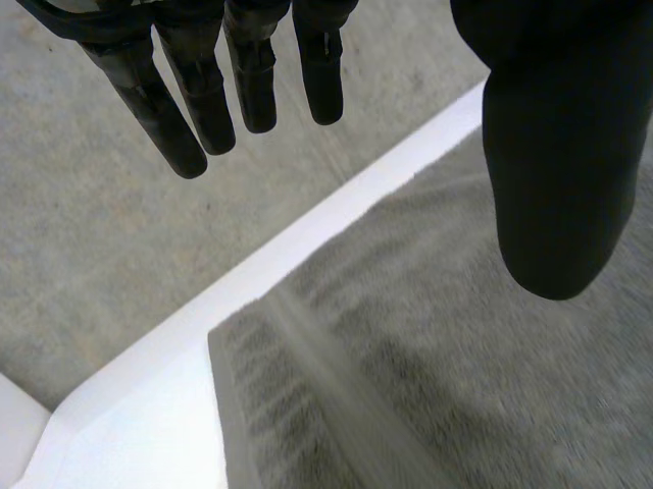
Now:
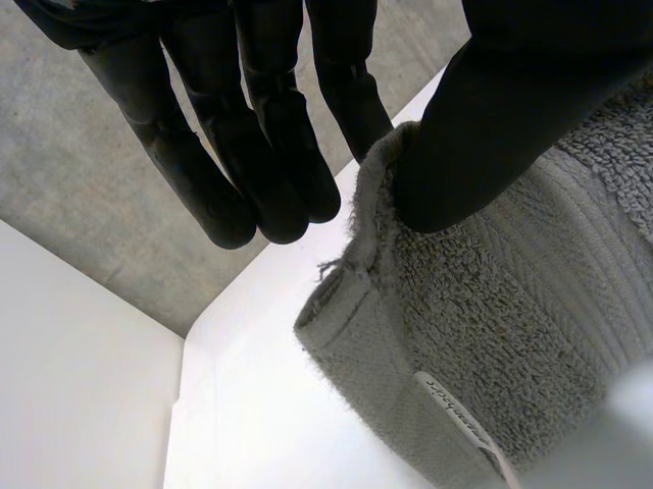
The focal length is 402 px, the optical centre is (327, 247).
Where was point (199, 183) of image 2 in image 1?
moved
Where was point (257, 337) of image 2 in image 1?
[122, 414]
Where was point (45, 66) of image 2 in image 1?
out of view
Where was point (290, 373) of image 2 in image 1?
[139, 454]
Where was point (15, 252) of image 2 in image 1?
out of view
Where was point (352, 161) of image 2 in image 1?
[260, 248]
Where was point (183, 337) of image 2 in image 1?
[50, 411]
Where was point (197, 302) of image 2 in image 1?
[77, 372]
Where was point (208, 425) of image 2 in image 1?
out of view
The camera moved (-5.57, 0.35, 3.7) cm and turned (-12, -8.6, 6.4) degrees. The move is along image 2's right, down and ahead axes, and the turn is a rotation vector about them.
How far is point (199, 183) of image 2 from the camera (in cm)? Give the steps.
Match in image 1: it moved, so can't triangulate
Depth ≈ 11.5 cm
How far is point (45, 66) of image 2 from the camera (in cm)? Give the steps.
Match in image 1: out of view, so can't triangulate
Depth ≈ 47.9 cm
